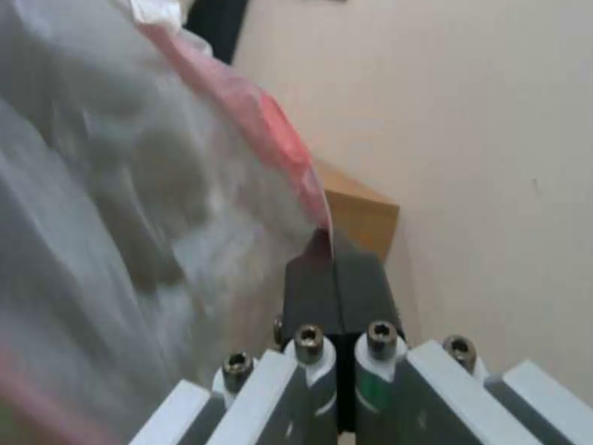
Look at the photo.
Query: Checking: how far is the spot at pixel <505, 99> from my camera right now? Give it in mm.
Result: approx. 546 millimetres
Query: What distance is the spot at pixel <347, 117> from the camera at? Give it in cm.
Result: approx. 70.2 centimetres
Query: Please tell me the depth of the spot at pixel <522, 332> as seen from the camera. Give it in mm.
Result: approx. 527 millimetres
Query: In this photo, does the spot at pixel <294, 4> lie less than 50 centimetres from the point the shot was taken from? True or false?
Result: false
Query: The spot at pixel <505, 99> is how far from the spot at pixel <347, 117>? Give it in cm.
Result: approx. 26.8 centimetres
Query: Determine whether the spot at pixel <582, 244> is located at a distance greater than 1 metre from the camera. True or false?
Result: false
